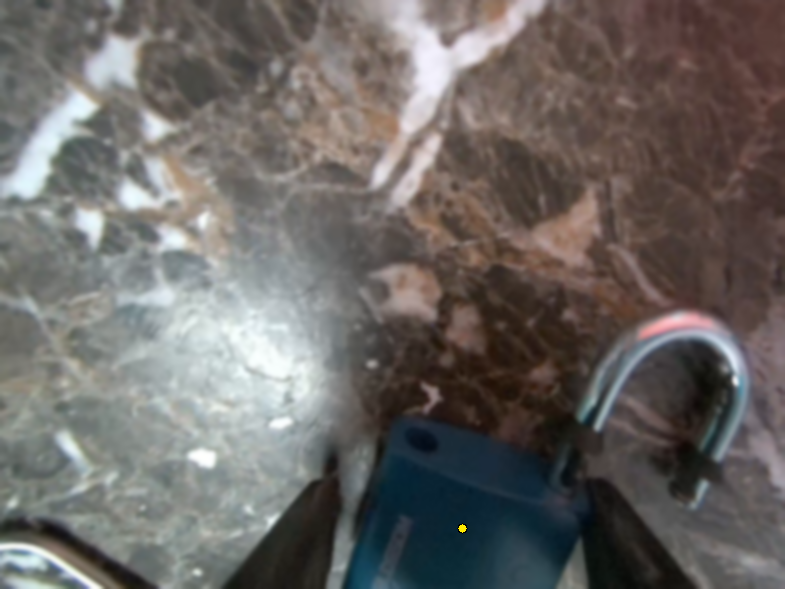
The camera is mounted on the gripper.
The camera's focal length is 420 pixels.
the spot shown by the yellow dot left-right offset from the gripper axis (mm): right: 3
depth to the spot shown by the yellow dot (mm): 78
